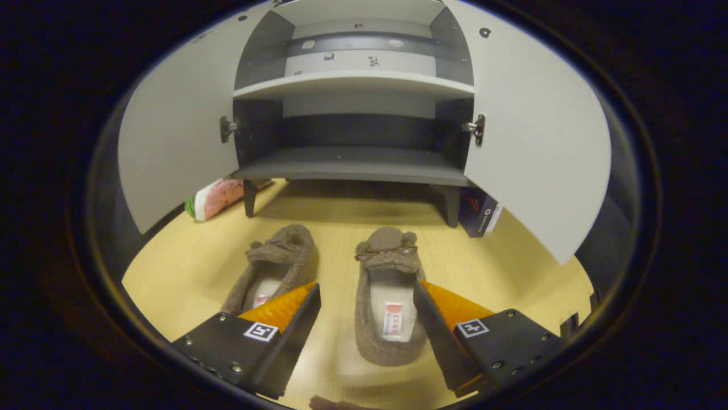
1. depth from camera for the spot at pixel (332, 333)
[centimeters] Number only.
16
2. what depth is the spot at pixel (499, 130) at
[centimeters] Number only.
18
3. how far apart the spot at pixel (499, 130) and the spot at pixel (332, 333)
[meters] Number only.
0.37
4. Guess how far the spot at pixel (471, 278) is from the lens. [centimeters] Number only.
24
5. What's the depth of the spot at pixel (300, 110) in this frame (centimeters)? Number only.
45
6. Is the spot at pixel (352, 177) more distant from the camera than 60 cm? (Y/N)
N
